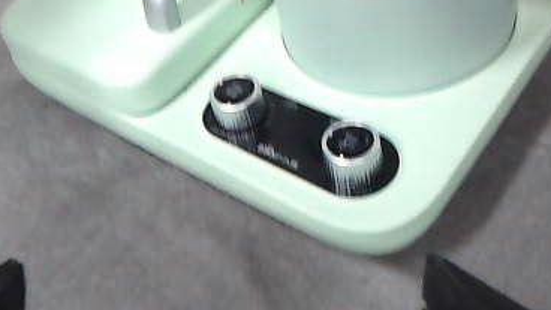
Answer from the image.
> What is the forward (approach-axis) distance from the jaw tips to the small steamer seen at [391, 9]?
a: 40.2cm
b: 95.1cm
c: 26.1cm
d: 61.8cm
c
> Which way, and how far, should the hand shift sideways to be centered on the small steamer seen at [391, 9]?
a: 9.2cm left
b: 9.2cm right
b
